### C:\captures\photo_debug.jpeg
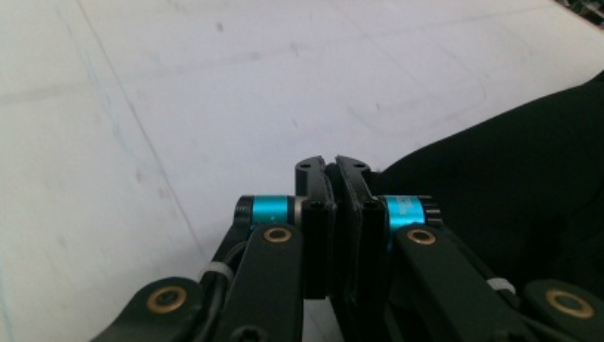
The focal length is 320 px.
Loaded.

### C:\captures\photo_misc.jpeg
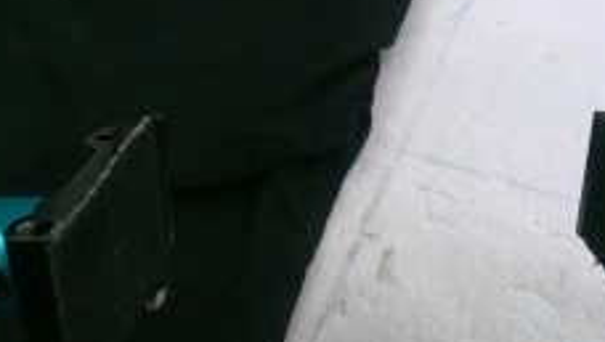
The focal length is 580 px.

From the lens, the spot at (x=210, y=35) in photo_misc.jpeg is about 8.6 inches away.
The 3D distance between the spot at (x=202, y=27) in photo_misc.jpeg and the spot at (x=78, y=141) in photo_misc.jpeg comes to 2.6 inches.
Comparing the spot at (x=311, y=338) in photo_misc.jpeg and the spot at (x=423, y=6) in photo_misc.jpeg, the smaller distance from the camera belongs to the spot at (x=311, y=338) in photo_misc.jpeg.
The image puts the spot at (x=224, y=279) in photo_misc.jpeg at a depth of 6.2 inches.
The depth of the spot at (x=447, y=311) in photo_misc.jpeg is 5.9 inches.
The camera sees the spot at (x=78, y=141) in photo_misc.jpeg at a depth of 7.6 inches.
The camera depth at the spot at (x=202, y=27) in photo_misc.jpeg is 8.8 inches.
